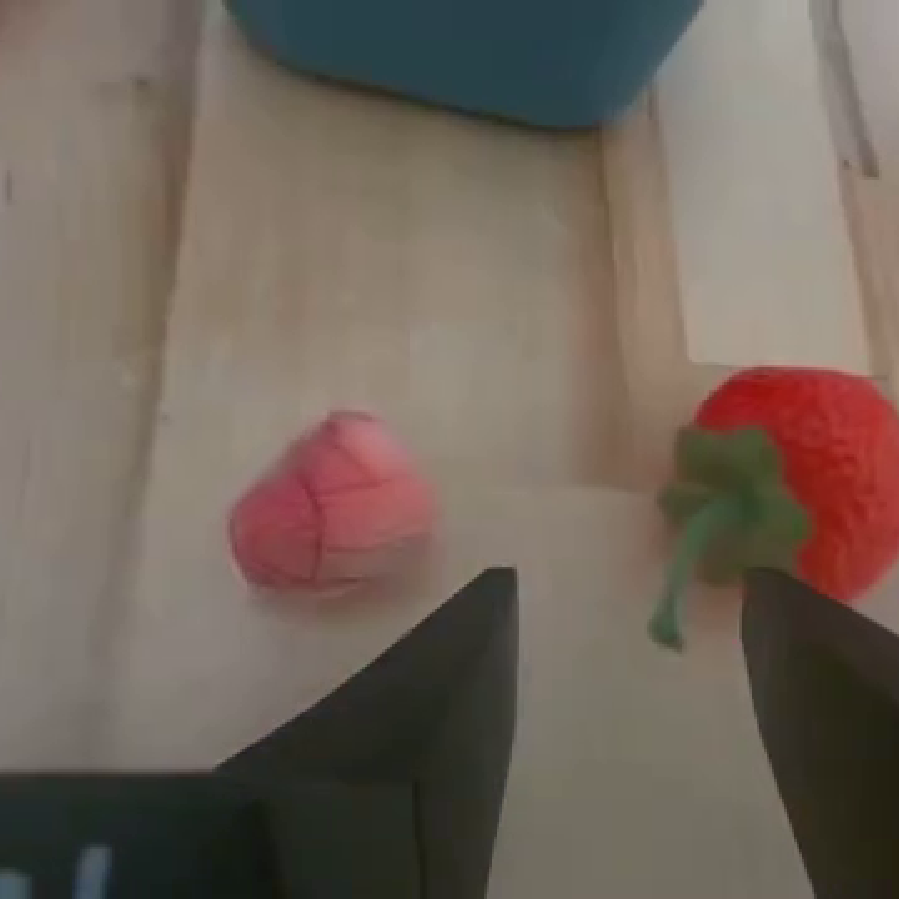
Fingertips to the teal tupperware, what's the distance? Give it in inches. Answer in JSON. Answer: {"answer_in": 3.6}
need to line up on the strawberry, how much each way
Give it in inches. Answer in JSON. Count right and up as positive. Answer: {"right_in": 0.9, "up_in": 0.3}
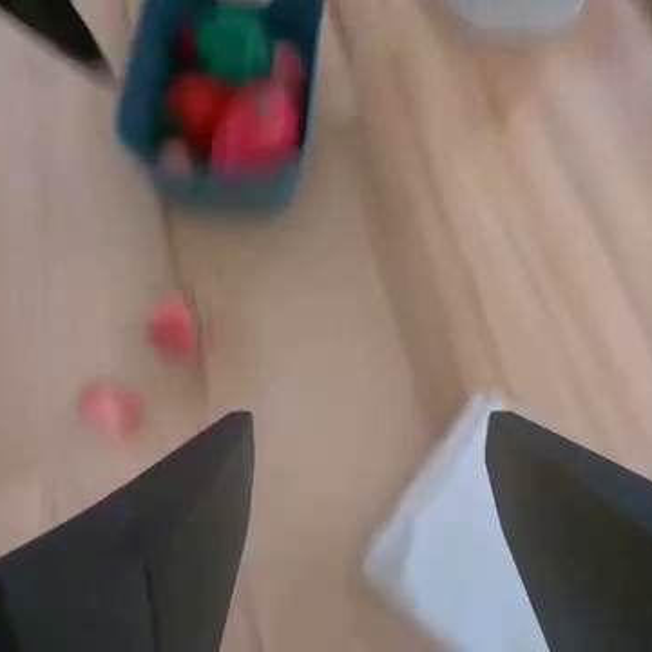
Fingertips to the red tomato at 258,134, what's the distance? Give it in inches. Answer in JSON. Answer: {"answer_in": 9.9}
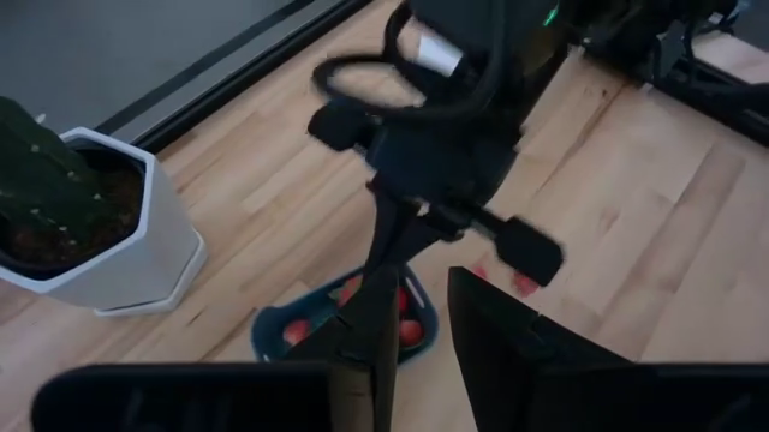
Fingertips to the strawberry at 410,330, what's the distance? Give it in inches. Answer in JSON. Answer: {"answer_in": 10.9}
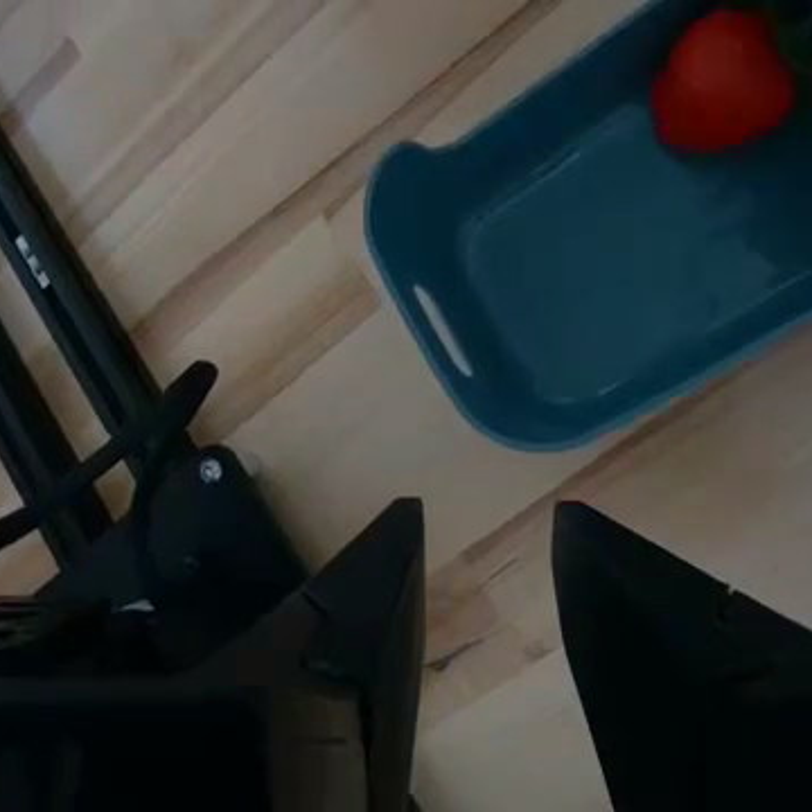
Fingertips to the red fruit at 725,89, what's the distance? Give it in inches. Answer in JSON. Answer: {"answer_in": 6.6}
